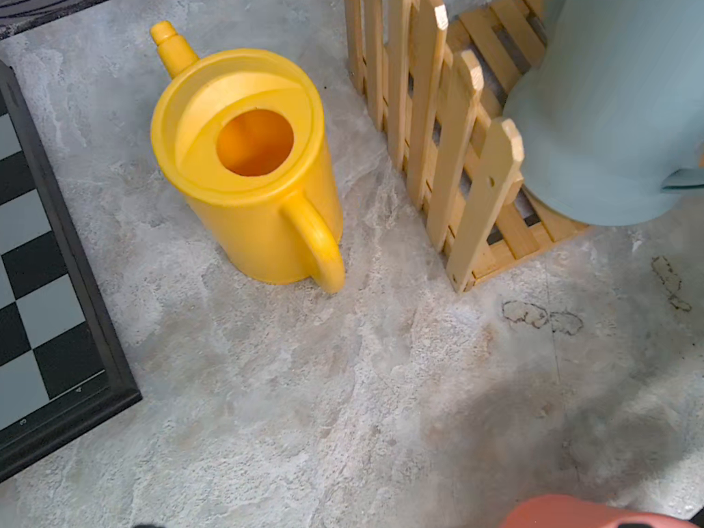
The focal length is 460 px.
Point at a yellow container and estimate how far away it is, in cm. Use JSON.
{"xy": [240, 149], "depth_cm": 26.7}
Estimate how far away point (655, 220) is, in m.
0.365
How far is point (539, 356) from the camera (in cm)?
33.2
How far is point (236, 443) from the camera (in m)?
0.314
